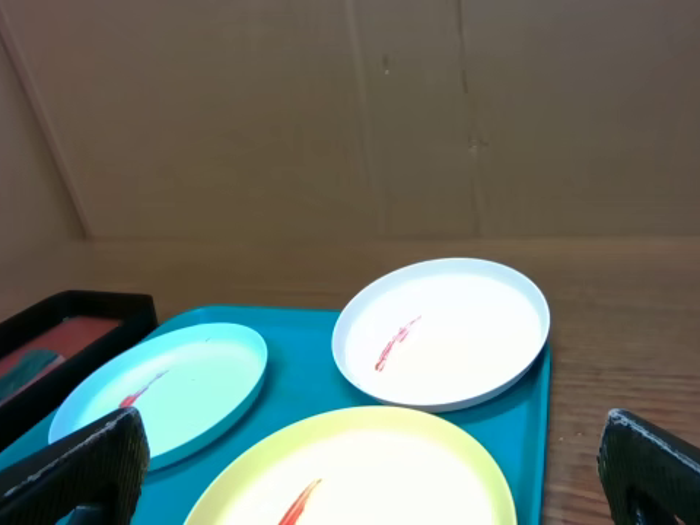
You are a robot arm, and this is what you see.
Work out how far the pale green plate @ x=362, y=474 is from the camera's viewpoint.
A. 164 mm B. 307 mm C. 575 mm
B
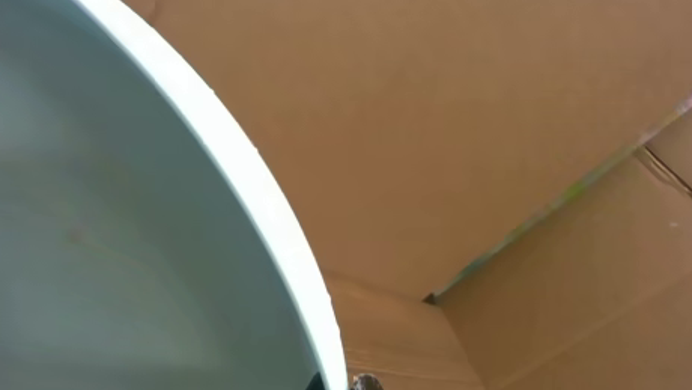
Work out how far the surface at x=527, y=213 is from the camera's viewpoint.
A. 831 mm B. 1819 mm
A
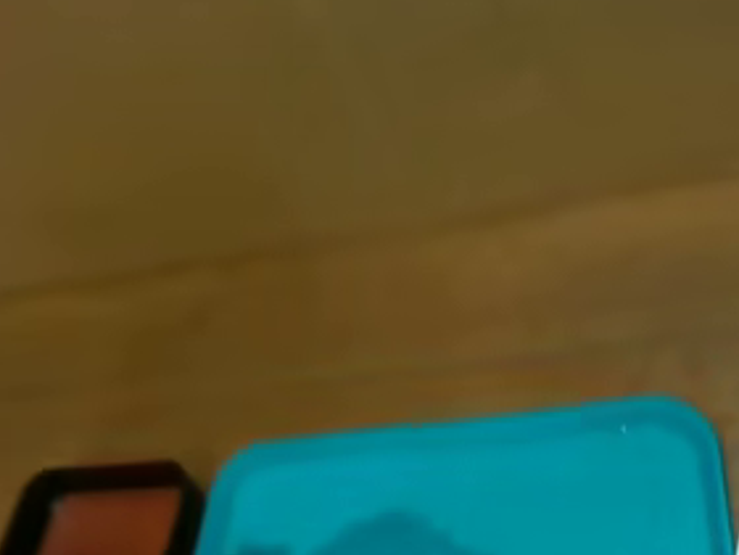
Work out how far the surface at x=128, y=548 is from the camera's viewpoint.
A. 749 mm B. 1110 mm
A
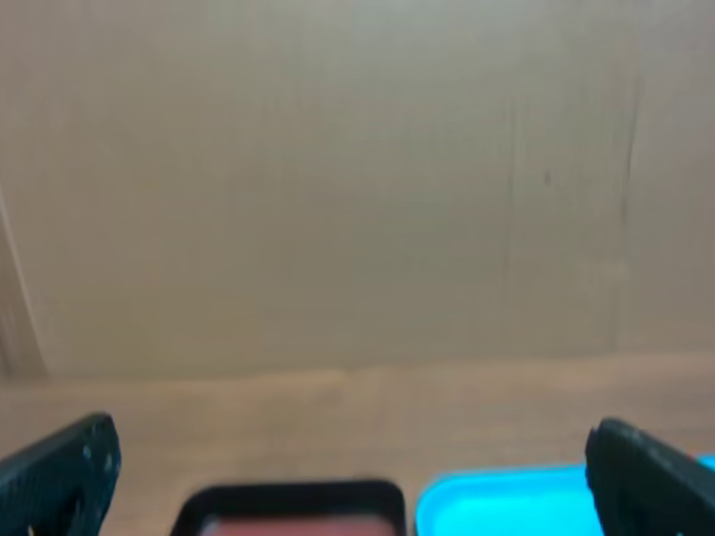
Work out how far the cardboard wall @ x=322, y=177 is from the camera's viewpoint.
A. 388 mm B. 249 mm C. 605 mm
C
